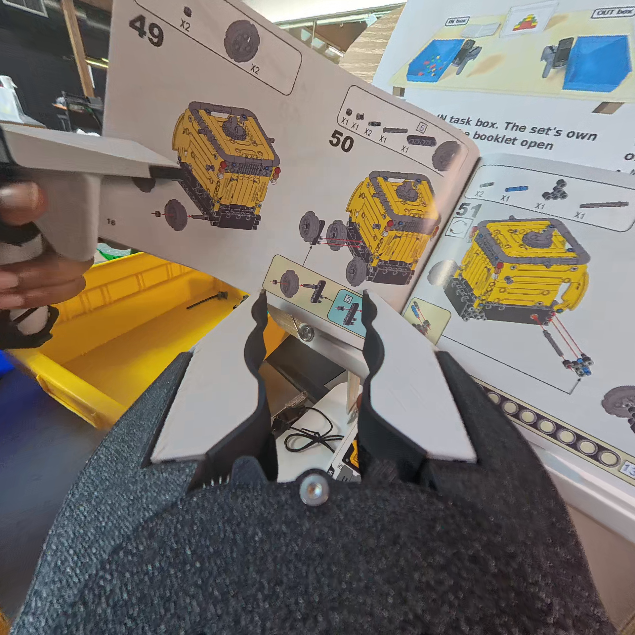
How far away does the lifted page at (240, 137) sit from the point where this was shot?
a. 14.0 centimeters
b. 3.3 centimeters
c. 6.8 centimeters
a.
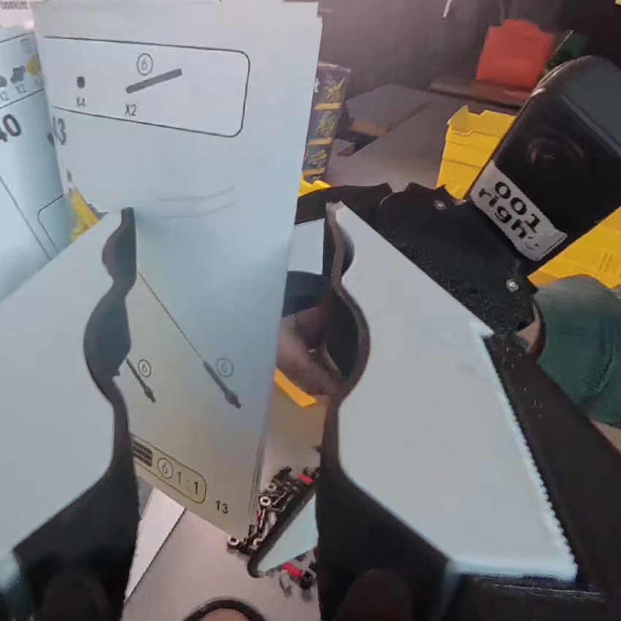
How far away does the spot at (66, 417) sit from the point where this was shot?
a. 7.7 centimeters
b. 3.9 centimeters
a.
